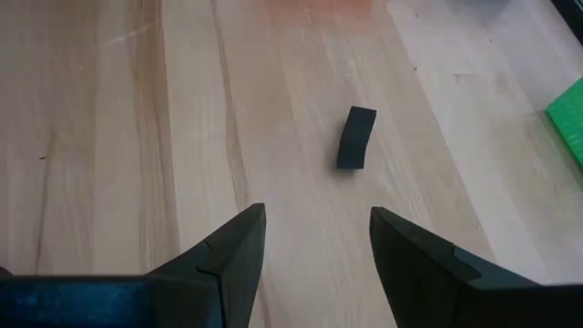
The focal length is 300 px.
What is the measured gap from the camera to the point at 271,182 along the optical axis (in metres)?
0.212

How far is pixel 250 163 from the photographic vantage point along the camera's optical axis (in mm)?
213

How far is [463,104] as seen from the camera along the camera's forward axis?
29.8 cm

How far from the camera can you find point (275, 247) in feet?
0.640

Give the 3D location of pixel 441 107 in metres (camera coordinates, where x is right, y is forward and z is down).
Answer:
(0.146, 0.288, -0.058)

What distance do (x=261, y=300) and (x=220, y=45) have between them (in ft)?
0.660

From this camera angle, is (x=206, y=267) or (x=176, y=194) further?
(x=176, y=194)

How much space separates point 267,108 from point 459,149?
0.181 m

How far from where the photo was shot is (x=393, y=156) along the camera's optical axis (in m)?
0.249

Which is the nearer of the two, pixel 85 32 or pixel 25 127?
pixel 25 127

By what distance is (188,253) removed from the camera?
67 mm

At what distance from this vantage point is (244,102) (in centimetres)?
23.2

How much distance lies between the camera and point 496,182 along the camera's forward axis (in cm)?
26.7

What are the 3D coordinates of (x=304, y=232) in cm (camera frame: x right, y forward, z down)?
(0.8, 20.4, 4.6)

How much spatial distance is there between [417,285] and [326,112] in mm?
191

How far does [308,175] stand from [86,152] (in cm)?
14.9

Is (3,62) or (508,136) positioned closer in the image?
(3,62)
